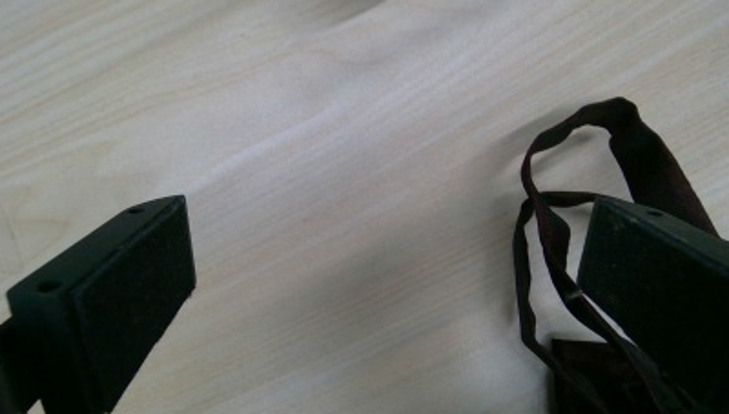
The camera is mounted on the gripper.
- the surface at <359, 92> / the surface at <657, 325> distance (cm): 11.7
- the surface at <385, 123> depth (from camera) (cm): 15.0
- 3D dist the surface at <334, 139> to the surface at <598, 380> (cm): 12.4
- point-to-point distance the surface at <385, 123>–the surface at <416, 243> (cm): 4.7
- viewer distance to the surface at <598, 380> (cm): 13.1
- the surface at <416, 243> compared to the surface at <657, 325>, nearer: surface at <657, 325>
